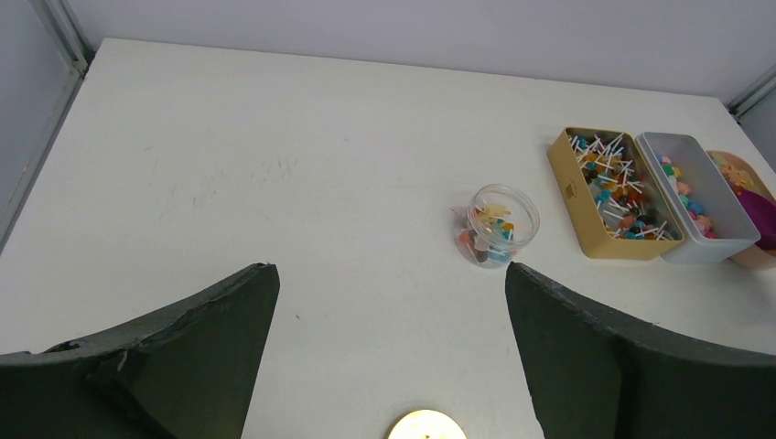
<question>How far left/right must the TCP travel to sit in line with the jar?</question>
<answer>12.3 cm right, approximately.</answer>
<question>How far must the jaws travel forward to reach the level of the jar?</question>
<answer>20.5 cm more.</answer>
